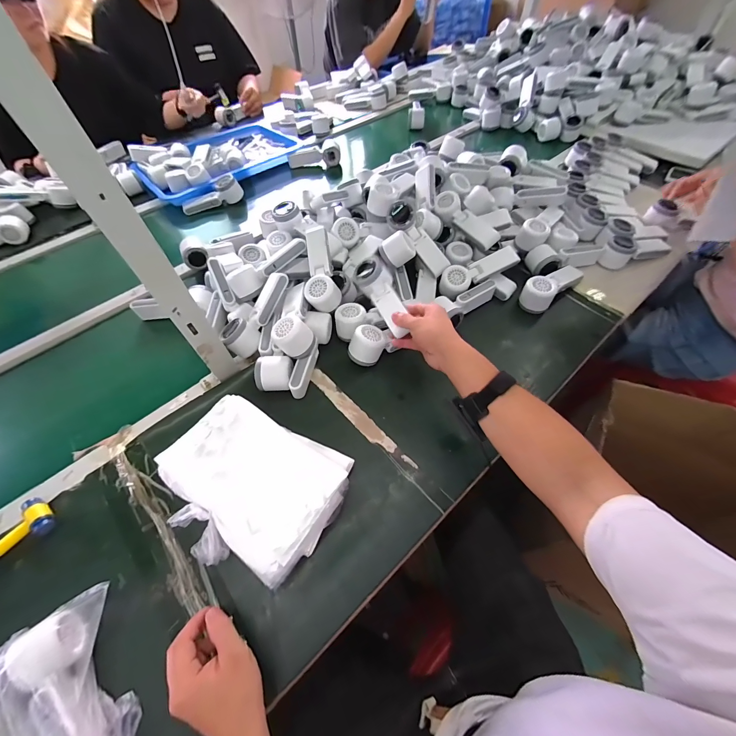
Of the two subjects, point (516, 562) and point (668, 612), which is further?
point (516, 562)

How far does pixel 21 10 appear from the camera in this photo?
87.3cm

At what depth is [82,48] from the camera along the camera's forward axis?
3.427 ft

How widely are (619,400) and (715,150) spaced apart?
30.15 inches

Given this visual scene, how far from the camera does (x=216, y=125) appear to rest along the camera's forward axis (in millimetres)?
1256

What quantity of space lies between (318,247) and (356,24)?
4.956ft

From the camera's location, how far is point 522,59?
3.798 ft

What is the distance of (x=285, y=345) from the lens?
1.781 feet

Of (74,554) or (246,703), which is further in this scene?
(74,554)

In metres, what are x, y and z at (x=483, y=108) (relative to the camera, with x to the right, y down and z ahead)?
(0.395, -0.884, 1.129)

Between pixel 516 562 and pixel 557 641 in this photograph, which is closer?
pixel 557 641

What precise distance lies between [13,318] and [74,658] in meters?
2.072

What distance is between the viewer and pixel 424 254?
0.674m

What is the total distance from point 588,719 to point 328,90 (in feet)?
6.013

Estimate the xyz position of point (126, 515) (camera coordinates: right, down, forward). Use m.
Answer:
(-0.348, 0.212, 0.478)

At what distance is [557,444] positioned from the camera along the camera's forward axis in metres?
0.367

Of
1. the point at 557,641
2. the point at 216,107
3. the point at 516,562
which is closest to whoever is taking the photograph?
the point at 557,641

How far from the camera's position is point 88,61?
42.17 inches

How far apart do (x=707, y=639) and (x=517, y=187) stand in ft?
2.780

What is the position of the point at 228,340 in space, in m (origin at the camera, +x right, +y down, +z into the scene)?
(-0.241, -0.048, 0.571)

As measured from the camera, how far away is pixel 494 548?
604 mm

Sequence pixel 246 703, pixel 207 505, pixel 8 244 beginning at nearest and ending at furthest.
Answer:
pixel 246 703, pixel 207 505, pixel 8 244

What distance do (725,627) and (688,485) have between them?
95.0 cm
